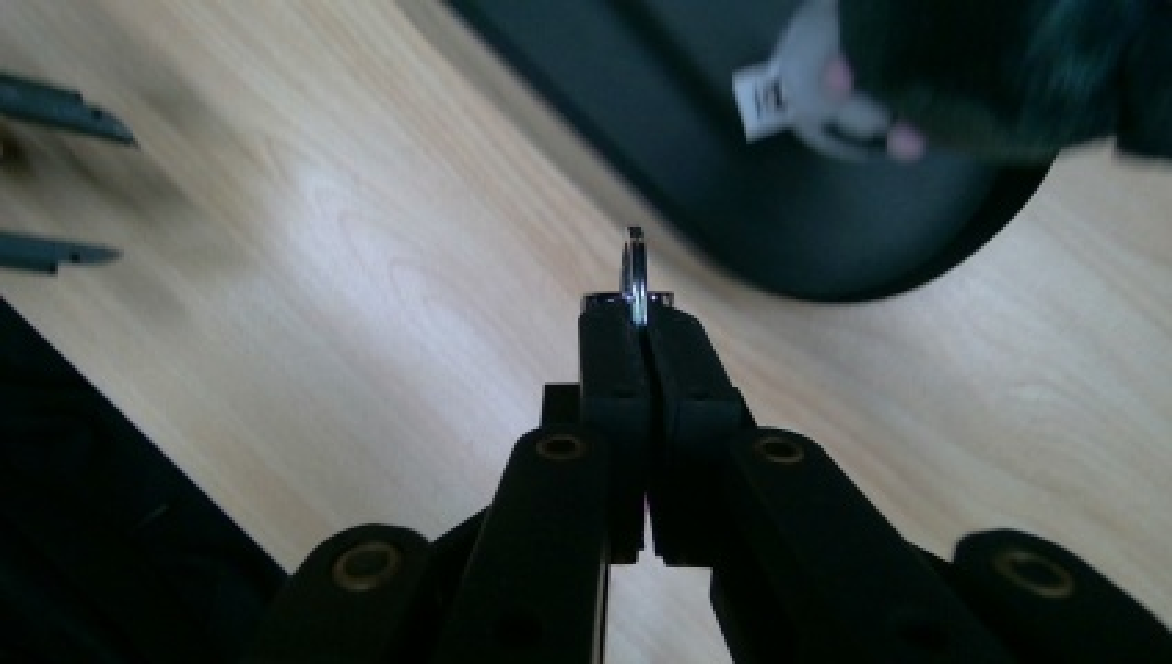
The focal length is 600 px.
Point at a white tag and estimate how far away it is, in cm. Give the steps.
Location: (758, 87)
Endpoints: (752, 68), (771, 134)
Apparent size = sqrt((771 - 752)^2 + (134 - 68)^2) = 69 px
Physical size: about 2.7 cm
Depth = focal length * physical size / apparent size = 600 * 2.7 / 69 = 23.5 cm
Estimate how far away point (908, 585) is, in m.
0.051
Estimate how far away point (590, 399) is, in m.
0.080
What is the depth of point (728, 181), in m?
0.244
